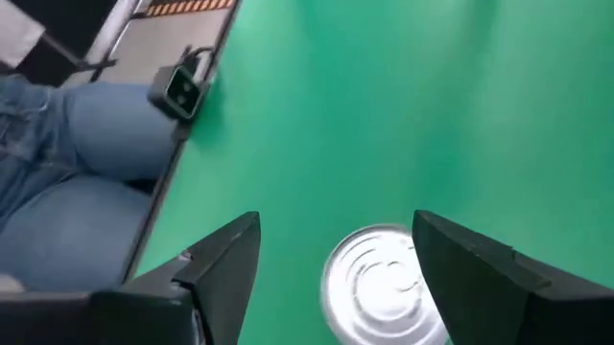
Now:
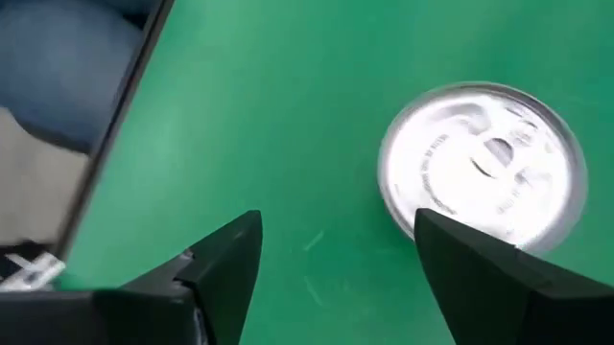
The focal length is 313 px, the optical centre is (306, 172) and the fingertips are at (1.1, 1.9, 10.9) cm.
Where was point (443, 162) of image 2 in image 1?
[367, 284]
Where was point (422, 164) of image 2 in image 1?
[353, 290]
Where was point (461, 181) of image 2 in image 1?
[382, 297]
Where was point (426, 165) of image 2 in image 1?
[355, 290]
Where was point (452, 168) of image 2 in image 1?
[374, 288]
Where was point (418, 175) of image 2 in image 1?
[350, 299]
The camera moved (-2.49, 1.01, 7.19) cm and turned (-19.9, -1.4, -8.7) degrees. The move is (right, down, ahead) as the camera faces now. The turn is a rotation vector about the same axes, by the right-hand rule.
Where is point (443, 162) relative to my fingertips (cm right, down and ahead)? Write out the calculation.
In image 1: (367, 284)
Lens distortion: small
With the camera's turn undone = (367, 284) rotated by (19.9, 1.4, 8.7) degrees = (362, 179)
Shift in x = 362 - 443 = -81 px
Pixels from centre = 362 - 306 = 56 px
Depth = (focal length × move right - pixels from centre × move ahead) / shift = (313 × (-2.49) - 56 × 7.19) / (-81) = (-779.37 - 402.64) / (-81) = -1182.01 / (-81) = 14.6 cm
Right of the camera = (x - centre x) × depth / focal length = (443 - 306) × 14.6 / 313 = 6.4 cm
Down from the camera = (y - centre y) × depth / focal length = (162 - 172) × 14.6 / 313 = -0.5 cm
Offset = (right, down, depth) - fingertips = (6.4, -0.5, 14.6) - (1.1, 1.9, 10.9) = (5.3, -2.4, 3.7) cm
Is that point where the fingertips would close? no
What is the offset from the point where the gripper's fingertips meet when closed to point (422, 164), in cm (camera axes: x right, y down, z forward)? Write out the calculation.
In image 1: (353, 290)
Lens distortion: small
With the camera's turn undone = (353, 290) rotated by (19.9, 1.4, 8.7) degrees = (348, 183)
Shift in x = 348 - 422 = -74 px
Pixels from centre = 348 - 306 = 42 px
Depth = (focal length × move right - pixels from centre × move ahead) / shift = (313 × (-2.49) - 42 × 7.19) / (-74) = (-779.37 - 301.98) / (-74) = -1081.35 / (-74) = 14.6 cm
Right of the camera = (x - centre x) × depth / focal length = (422 - 306) × 14.6 / 313 = 5.4 cm
Down from the camera = (y - centre y) × depth / focal length = (164 - 172) × 14.6 / 313 = -0.4 cm
Offset = (right, down, depth) - fingertips = (5.4, -0.4, 14.6) - (1.1, 1.9, 10.9) = (4.3, -2.3, 3.7) cm
Is that point where the fingertips would close? no
